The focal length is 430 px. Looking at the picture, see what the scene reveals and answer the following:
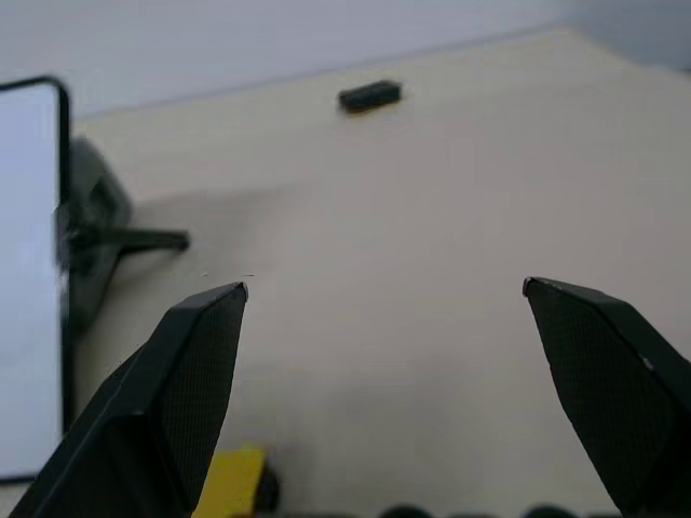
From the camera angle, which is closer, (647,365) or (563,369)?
(647,365)

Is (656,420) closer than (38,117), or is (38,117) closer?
(656,420)

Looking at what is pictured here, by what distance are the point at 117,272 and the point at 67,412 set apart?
0.416 ft

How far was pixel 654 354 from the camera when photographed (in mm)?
65

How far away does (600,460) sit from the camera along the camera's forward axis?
74 millimetres

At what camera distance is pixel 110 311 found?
267 millimetres

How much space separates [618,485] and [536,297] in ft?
0.135

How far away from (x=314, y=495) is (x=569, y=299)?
129 mm

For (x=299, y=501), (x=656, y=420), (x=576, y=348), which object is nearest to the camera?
(x=656, y=420)

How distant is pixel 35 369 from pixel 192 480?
17.3 cm

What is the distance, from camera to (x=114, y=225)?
11.93 inches

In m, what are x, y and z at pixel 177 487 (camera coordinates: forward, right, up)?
(0.065, -0.025, -0.035)

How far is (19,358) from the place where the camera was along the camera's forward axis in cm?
19.6

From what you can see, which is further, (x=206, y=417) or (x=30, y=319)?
(x=30, y=319)

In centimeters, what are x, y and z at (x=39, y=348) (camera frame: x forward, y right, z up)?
(19.7, -14.0, -4.2)

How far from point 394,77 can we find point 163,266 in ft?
1.179

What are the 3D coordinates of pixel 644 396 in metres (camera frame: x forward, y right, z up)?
(0.064, 0.046, -0.021)

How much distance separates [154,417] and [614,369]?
0.072 meters

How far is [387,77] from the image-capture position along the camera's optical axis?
0.510m

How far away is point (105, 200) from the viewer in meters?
0.293

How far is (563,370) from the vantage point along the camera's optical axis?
87 mm

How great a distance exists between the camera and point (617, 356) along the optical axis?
7.0 cm

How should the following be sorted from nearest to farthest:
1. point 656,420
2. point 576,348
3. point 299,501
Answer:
point 656,420 < point 576,348 < point 299,501
